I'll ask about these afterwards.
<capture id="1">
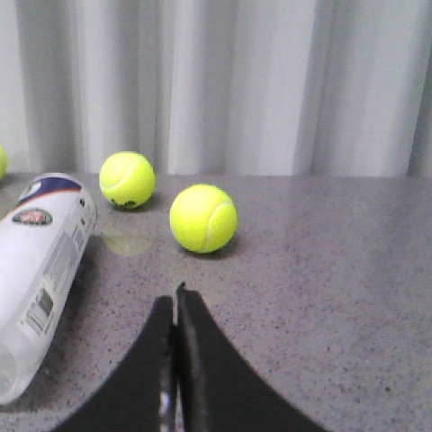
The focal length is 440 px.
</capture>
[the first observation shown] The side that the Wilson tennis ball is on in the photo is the left.
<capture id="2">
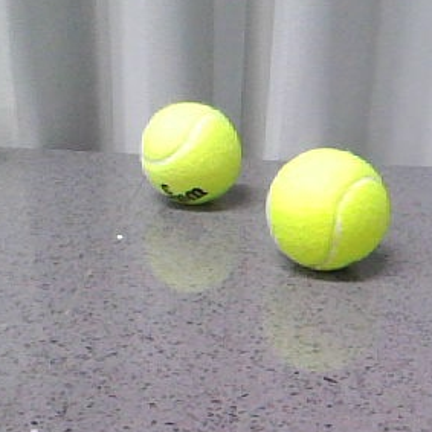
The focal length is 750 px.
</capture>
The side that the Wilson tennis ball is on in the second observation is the right.
